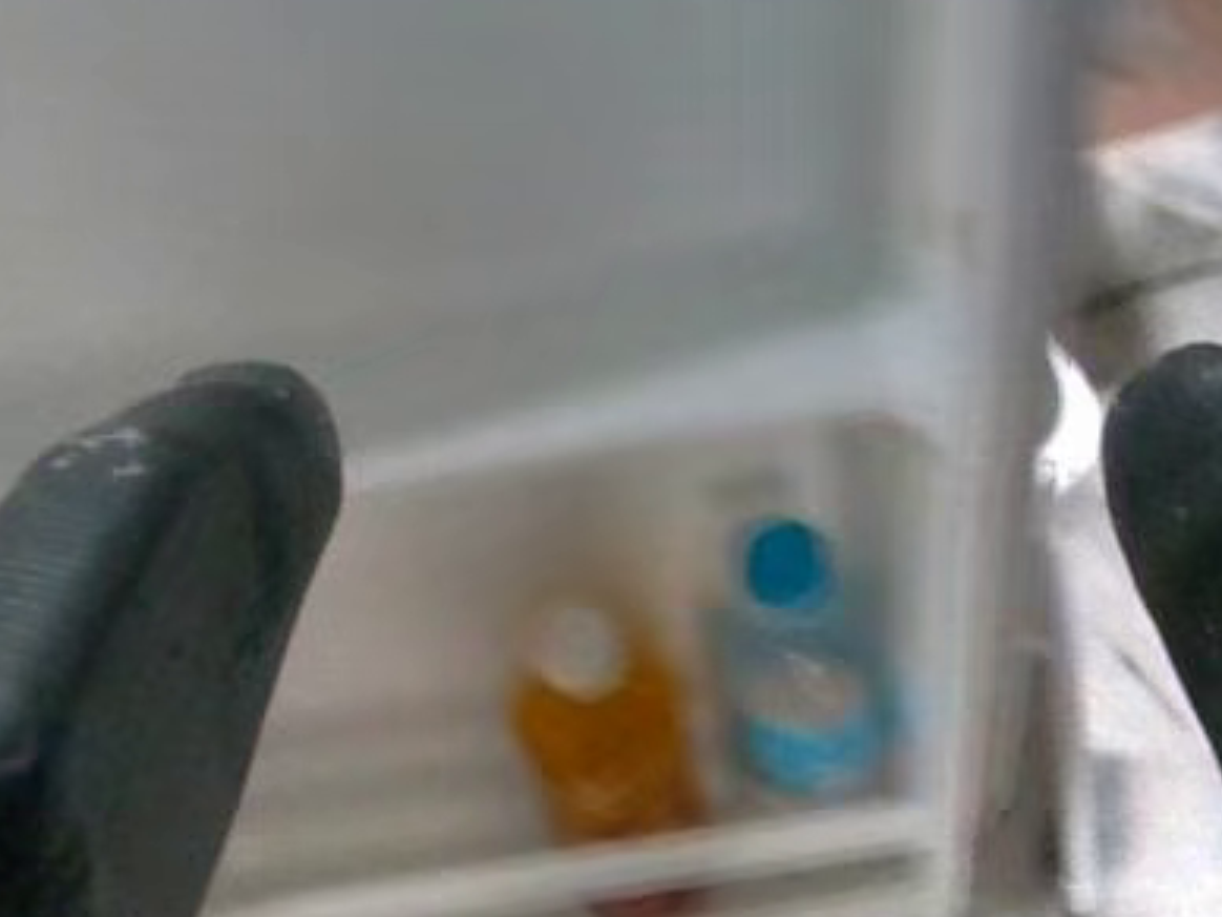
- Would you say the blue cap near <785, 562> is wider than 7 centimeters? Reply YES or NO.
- NO.
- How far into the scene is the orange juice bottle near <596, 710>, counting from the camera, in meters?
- 0.483 meters.
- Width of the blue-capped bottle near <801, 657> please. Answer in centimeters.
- 5.6 centimeters.
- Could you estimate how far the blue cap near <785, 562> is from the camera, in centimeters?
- 46.1 centimeters.
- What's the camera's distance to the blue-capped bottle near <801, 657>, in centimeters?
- 47.6 centimeters.
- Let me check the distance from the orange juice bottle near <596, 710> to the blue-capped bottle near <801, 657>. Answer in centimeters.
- 7.9 centimeters.
